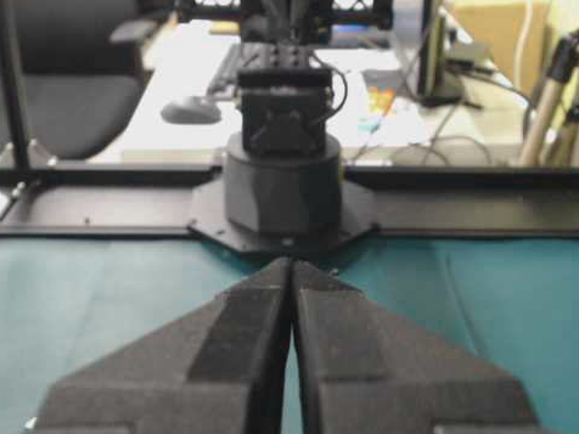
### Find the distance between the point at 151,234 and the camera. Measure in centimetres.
Roughly 85.2 centimetres from the viewpoint.

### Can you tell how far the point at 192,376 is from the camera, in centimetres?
Looks like 8.8 centimetres.

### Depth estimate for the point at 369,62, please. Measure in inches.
The camera is 66.5 inches from the point at 369,62.

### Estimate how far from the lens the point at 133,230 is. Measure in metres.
About 0.862 metres.

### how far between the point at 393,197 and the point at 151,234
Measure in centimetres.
Approximately 29.6 centimetres.

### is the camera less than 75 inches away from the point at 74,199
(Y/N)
Y.

